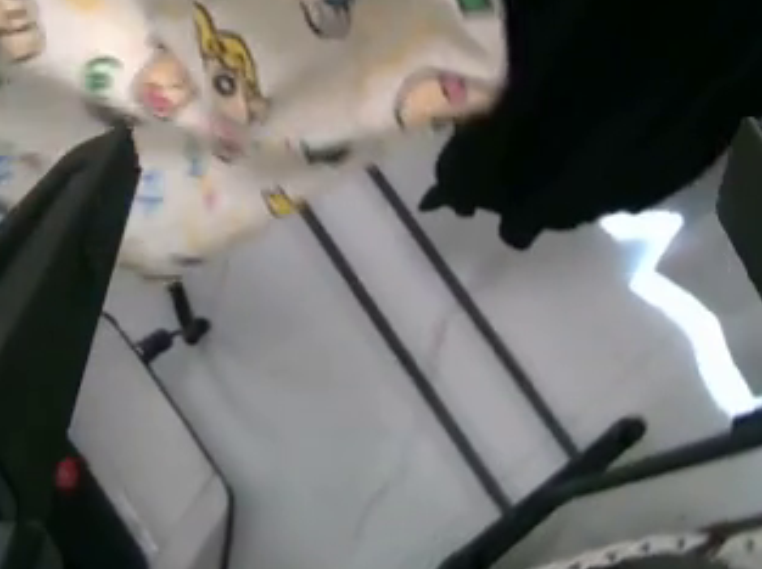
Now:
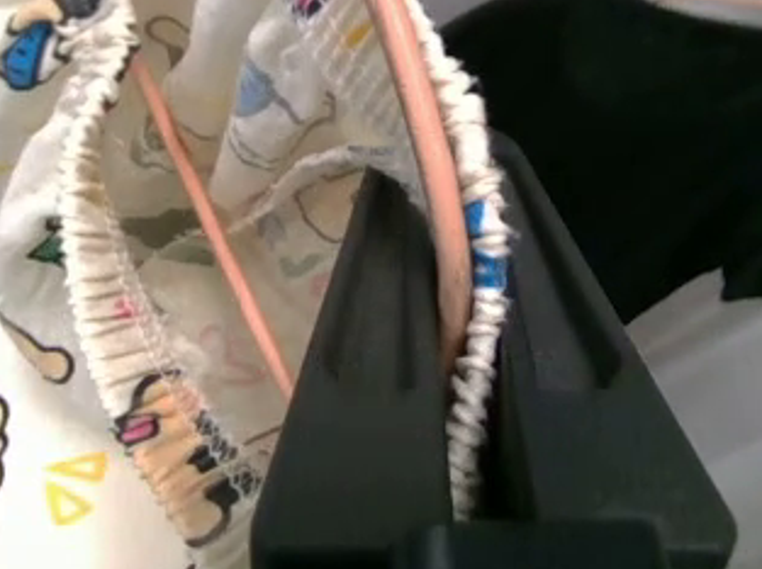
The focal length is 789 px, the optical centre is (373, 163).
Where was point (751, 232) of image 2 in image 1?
out of view
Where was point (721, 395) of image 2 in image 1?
out of view
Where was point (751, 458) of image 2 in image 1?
out of view
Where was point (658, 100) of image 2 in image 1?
out of view
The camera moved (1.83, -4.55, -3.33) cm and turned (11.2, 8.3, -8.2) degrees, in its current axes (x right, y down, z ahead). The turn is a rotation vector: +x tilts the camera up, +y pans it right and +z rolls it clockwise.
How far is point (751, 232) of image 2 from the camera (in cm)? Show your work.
Same point in image 1: out of view, so can't triangulate
Depth by eye ≈ 65.5 cm
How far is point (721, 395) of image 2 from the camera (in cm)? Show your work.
Same point in image 1: out of view, so can't triangulate
Depth by eye ≈ 112.3 cm
